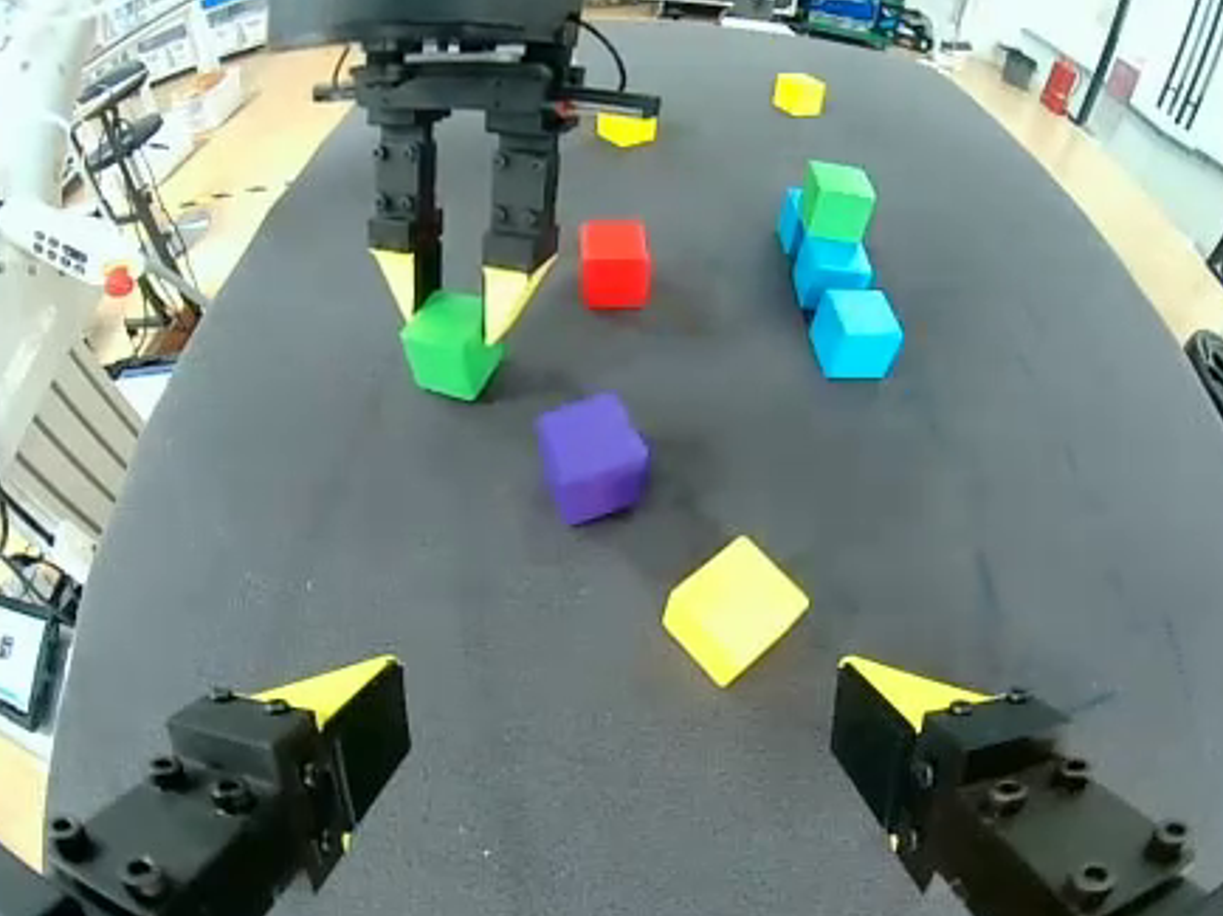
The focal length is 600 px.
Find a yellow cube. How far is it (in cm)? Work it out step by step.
Position in the image: (739, 604)
Opposite edges: (696, 569), (769, 648)
Size in the image = sqrt((769 - 696)**2 + (648 - 569)**2) = 108 px
Real size ~ 3.1 cm
Distance = focal length * real size / size in the image = 600 * 3.1 / 108 = 17.2 cm
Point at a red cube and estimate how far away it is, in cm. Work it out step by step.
Position in the image: (612, 246)
Opposite edges: (581, 264), (652, 264)
Size in the image = 652 - 581 = 71 px
Real size ~ 3.1 cm
Distance = focal length * real size / size in the image = 600 * 3.1 / 71 = 26.2 cm
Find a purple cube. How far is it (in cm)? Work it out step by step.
Position in the image: (596, 452)
Opposite edges: (577, 405), (613, 511)
Size in the image = sqrt((613 - 577)**2 + (511 - 405)**2) = 112 px
Real size ~ 3.9 cm
Distance = focal length * real size / size in the image = 600 * 3.9 / 112 = 20.9 cm
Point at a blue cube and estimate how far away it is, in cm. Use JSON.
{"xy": [858, 336], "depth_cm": 23.7}
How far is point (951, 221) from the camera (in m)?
0.355
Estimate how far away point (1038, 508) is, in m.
0.224
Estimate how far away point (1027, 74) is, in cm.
297.6
